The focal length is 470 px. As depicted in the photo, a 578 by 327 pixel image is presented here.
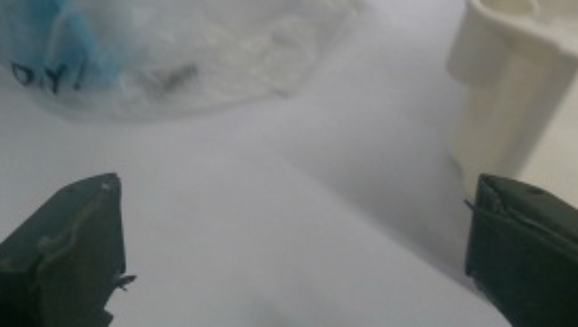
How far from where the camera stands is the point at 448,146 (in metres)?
0.212

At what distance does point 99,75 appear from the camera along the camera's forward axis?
0.703 feet

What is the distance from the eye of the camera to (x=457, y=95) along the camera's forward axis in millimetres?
238

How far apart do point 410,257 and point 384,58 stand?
0.391 ft

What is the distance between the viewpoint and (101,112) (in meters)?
0.212

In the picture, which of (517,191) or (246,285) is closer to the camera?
(517,191)

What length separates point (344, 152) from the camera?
0.208 metres

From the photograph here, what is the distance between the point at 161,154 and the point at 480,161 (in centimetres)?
12.8

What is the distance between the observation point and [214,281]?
0.536ft

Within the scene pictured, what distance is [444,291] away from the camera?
6.62 inches

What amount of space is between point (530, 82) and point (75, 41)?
17.5cm

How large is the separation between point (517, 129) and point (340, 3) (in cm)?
16.7

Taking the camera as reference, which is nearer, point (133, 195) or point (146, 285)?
point (146, 285)

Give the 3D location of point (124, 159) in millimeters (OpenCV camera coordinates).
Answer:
(-71, -2, 196)

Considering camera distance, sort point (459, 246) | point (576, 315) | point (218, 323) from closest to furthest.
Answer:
point (576, 315) → point (218, 323) → point (459, 246)

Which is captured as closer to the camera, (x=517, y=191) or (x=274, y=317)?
(x=517, y=191)

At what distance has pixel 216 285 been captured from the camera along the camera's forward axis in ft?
0.534

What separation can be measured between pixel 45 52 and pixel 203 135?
7.9 cm

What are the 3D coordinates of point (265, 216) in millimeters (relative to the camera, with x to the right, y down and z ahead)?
(-10, 21, 183)

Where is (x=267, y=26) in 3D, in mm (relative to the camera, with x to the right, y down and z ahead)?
(-12, -75, 256)

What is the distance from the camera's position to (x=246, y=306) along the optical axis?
15.8cm

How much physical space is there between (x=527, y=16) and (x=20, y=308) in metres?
0.141

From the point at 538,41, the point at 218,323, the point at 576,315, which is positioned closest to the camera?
the point at 576,315
